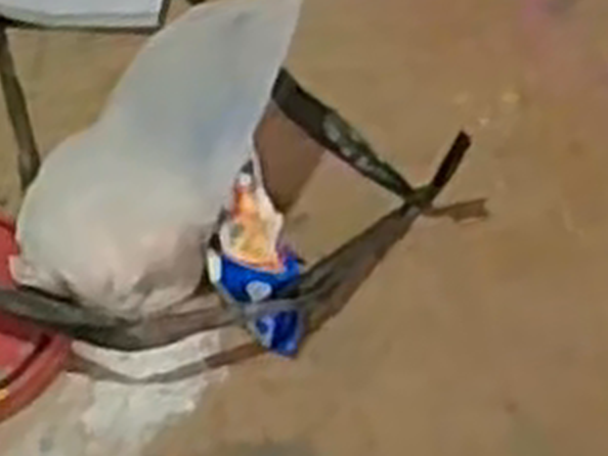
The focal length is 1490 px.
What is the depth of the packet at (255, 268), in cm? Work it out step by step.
Edges: (255, 156), (293, 356)
True size: about 12.4 cm
Size in the image = sqrt((293 - 255)^2 + (356 - 156)^2) = 204 px
Depth = focal length * true size / size in the image = 1490 * 12.4 / 204 = 90.6 cm
